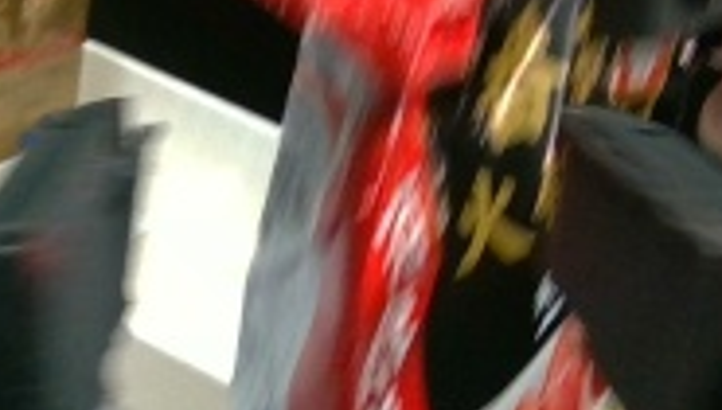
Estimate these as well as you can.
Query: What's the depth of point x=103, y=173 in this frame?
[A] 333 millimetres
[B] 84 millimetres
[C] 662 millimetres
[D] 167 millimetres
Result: [B] 84 millimetres
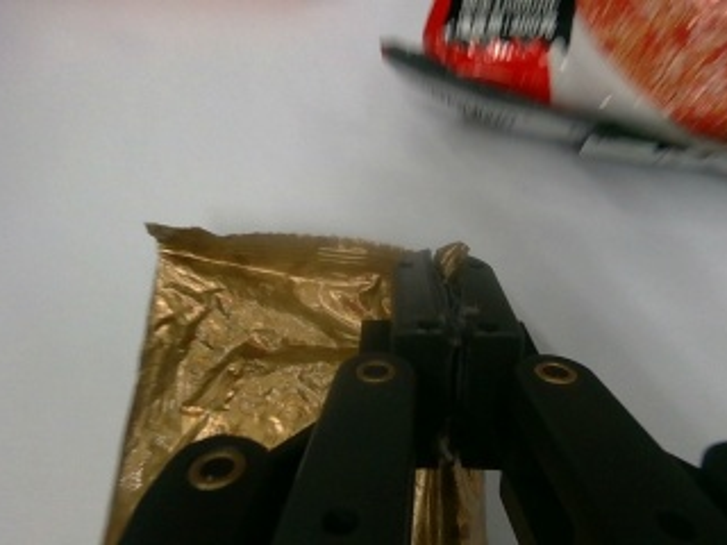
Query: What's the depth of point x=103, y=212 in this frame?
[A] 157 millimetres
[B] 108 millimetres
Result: [A] 157 millimetres
